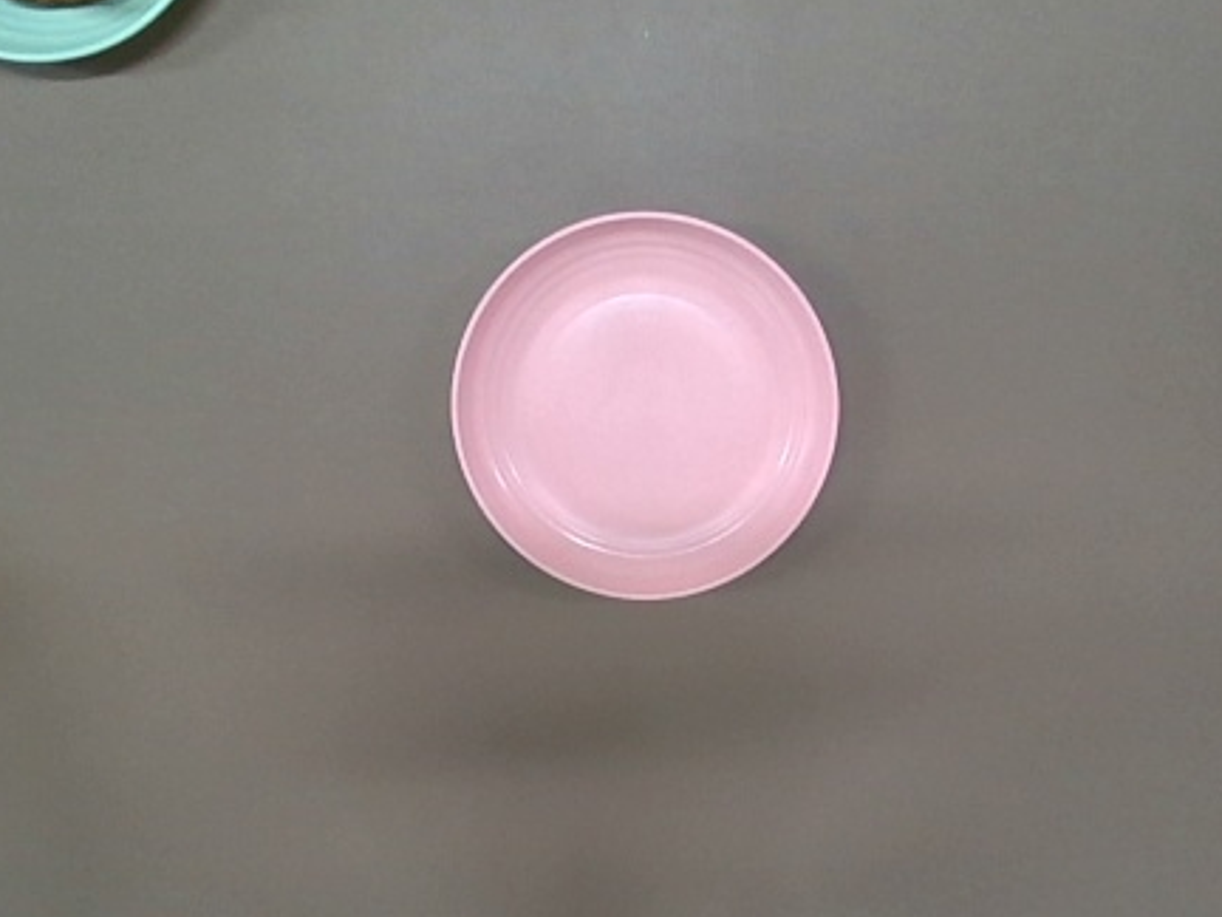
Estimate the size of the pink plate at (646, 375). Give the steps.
True span ≈ 19.7 cm
Edge pixels: (644, 213), (644, 598)
Span in pixels = 598 - 213 = 385 px
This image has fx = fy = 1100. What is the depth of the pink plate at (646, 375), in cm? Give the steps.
Distance from the camera = focal length × true span / span in pixels = 1100 × 19.7 / 385 = 56.3 cm
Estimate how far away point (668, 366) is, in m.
0.576
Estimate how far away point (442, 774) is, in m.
0.650
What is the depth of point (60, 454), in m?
0.588
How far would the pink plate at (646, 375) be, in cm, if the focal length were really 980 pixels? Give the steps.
Distance from the camera = focal length × true span / span in pixels = 980 × 19.7 / 385 = 50.1 cm
